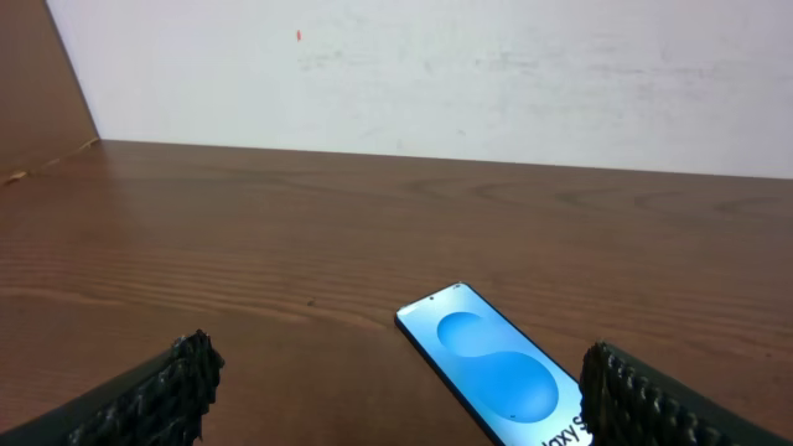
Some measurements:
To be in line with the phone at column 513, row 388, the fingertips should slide 77 millimetres to the right.
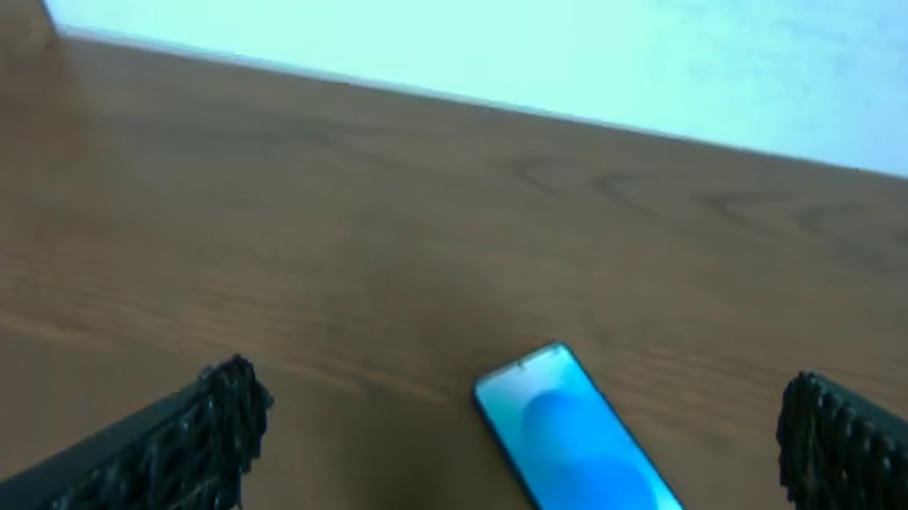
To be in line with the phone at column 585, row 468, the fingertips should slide 38 millimetres to the right.
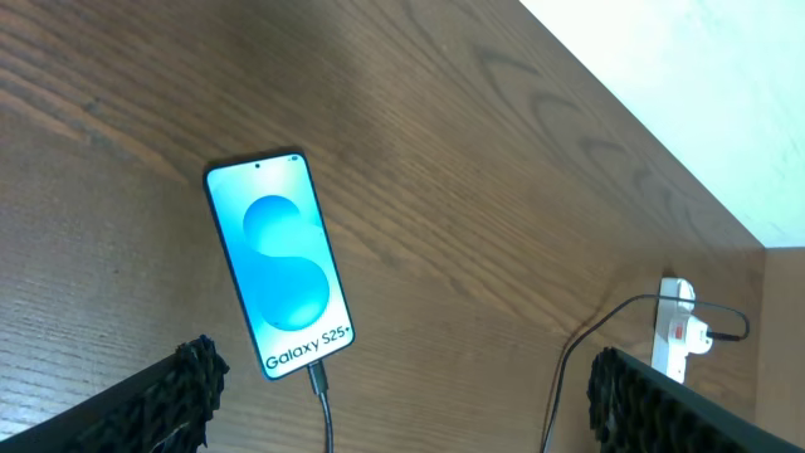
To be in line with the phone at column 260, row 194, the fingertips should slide 104 millimetres to the left.
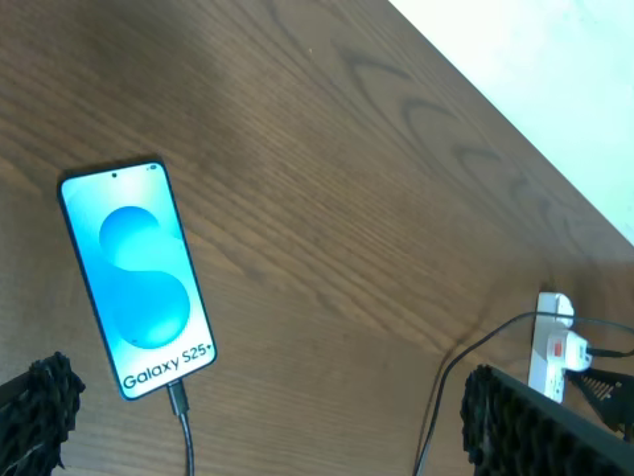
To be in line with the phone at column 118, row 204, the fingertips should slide 104 millimetres to the left.
